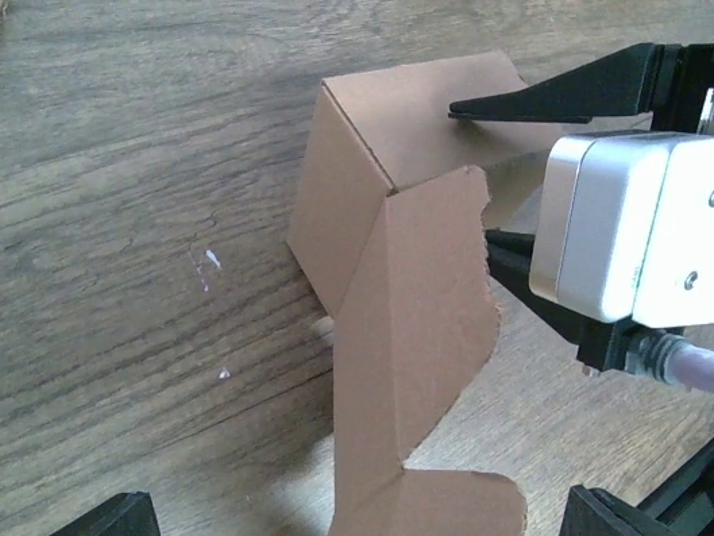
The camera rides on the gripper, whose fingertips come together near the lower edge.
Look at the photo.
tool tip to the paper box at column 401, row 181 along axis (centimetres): 13.3
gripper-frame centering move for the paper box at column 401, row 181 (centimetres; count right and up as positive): 1.6, 3.8
